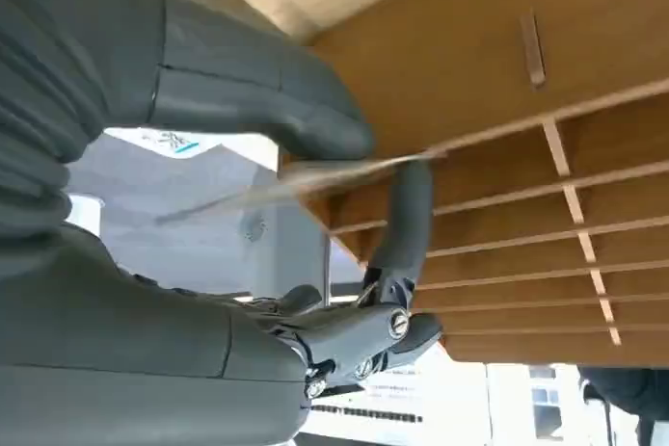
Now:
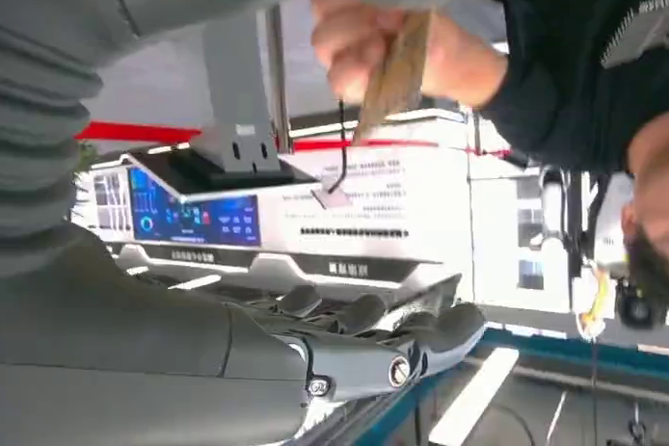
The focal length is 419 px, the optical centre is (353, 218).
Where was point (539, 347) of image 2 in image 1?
out of view
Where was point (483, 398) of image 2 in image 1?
out of view
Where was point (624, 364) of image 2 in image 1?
out of view
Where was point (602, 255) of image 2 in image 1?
out of view
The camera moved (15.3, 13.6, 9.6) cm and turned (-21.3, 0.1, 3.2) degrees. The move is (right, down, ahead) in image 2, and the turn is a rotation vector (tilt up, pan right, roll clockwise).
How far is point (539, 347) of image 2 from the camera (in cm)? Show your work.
Match in image 1: out of view, so can't triangulate
Depth by eye ≈ 303.8 cm
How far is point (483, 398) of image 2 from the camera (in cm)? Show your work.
Match in image 1: out of view, so can't triangulate
Depth by eye ≈ 244.1 cm
